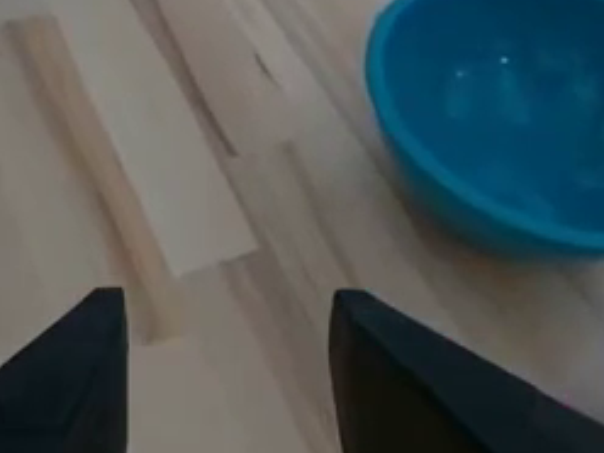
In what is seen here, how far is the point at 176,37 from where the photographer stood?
1.327ft

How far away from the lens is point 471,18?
0.380 metres

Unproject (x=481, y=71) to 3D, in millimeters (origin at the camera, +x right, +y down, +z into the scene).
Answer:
(81, -73, 392)

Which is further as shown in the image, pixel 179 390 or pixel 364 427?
pixel 179 390

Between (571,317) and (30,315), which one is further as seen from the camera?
(571,317)

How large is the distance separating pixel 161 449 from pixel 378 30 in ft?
0.620

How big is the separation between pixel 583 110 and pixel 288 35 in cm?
14.5

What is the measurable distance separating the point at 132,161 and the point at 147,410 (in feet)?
0.381

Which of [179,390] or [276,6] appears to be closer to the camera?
[179,390]

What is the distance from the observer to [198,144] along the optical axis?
36.9 cm

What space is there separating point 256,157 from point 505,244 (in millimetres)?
115

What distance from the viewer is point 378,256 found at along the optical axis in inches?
13.99

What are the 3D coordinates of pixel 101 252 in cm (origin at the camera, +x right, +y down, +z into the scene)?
(-8.4, 1.1, 32.8)

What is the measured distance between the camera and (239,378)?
0.312m

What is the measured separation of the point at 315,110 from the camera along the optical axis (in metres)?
0.394

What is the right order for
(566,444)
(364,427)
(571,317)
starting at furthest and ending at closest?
1. (571,317)
2. (364,427)
3. (566,444)

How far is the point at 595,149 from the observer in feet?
1.266

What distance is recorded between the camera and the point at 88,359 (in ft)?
0.263

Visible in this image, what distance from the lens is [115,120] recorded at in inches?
14.47

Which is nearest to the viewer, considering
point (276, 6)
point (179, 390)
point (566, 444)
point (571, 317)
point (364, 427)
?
point (566, 444)

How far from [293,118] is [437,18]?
78mm

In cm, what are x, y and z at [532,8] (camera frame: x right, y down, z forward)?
(10.5, -10.2, 39.2)

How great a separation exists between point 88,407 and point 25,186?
0.287 meters
